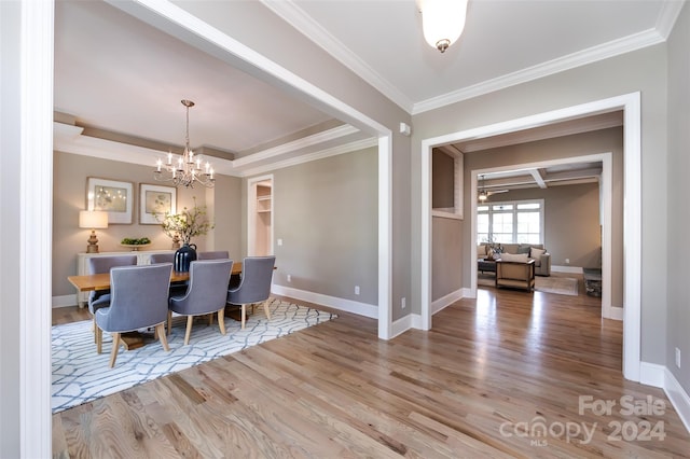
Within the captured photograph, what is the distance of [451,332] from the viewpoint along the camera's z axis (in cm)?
345

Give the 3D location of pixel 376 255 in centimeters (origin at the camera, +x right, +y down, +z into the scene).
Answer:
(47, 39, 414)

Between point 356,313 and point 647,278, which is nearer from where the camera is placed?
point 647,278

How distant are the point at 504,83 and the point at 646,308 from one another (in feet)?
7.92

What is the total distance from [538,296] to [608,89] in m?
4.16

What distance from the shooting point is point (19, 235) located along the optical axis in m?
1.07

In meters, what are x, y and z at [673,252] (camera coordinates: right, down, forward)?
(2.43, 0.17, 2.05)

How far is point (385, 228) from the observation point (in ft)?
10.5

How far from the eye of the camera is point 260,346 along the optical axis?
3014 mm

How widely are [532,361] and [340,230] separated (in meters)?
2.95

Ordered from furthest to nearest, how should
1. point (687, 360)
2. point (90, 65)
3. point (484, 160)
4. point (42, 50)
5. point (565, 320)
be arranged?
point (484, 160), point (565, 320), point (90, 65), point (687, 360), point (42, 50)

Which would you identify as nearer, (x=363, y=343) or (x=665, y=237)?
(x=665, y=237)

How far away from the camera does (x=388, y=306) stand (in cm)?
319

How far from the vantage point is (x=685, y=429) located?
5.73ft

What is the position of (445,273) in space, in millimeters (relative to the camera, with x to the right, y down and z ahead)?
(1727, 748, 4758)

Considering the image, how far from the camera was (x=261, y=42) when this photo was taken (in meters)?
1.94

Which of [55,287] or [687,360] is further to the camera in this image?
[55,287]

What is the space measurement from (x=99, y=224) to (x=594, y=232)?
12456 millimetres

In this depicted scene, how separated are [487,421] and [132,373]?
9.37ft

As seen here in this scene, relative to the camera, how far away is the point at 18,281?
107cm

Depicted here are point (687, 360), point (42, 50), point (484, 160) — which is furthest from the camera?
point (484, 160)

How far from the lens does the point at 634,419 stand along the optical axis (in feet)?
6.08

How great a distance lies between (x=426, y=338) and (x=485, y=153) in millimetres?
3837
